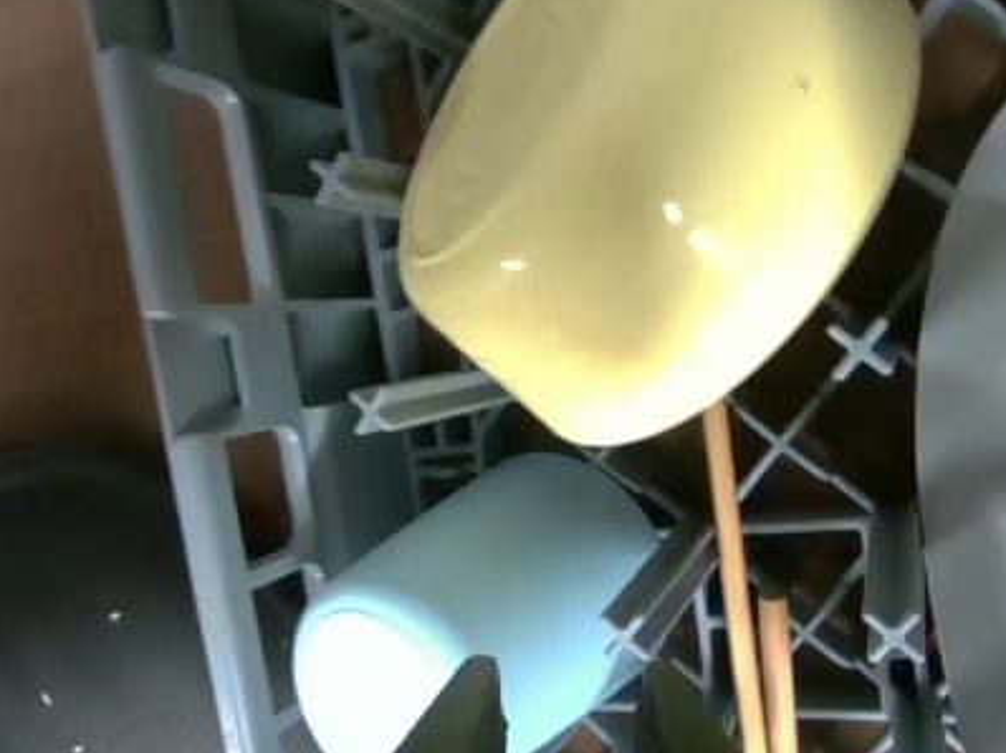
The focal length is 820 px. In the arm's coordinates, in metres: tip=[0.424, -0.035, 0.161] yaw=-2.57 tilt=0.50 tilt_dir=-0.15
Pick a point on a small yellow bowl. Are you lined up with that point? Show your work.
Small yellow bowl: at (666, 147)
Where the gripper would land: (754, 472)
Error right in the image ≈ -0.002 m
Error up in the image ≈ 0.071 m
Image right, in the arm's axes = (cos(yaw), sin(yaw)) = (cos(-2.57), sin(-2.57)) = (-0.841, -0.541)
Image up, in the arm's axes = (-sin(yaw), cos(yaw)) = (0.541, -0.841)
Move = error right × image right + error up × image up = -0.002 × (-0.841, -0.541) + 0.071 × (0.541, -0.841) = (0.040, -0.059) m
Target = tip + move = (0.424, -0.035) + (0.040, -0.059) = (0.464, -0.094) m
Distance to move = √(0.040² + (-0.059)²) = 0.071 m
Lined up (within 0.02 m)? 0.071 ≥ 0.02, so no
